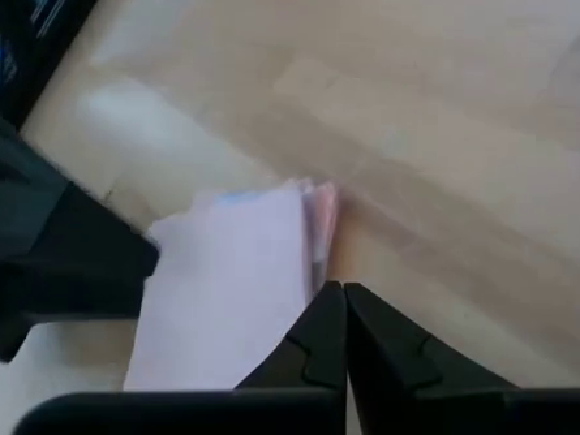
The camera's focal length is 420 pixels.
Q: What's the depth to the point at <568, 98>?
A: 0.099 m
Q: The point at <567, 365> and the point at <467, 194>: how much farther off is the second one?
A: 0.024 m
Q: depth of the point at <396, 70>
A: 0.132 m
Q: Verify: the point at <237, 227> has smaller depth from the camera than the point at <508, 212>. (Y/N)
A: N
